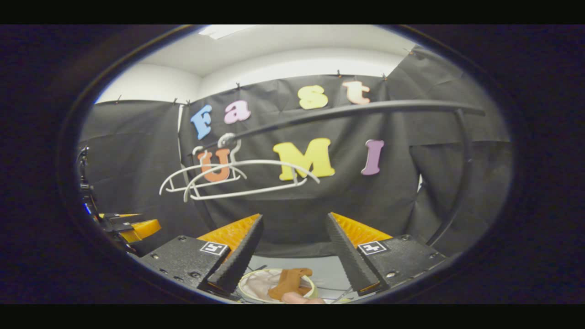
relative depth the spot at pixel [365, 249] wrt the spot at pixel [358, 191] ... -873 mm
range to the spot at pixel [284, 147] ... 987 mm
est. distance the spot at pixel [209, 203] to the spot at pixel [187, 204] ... 194 mm
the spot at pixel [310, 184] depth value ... 994 mm
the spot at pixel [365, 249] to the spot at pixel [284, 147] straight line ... 961 mm
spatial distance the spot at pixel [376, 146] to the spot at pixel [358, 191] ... 365 mm
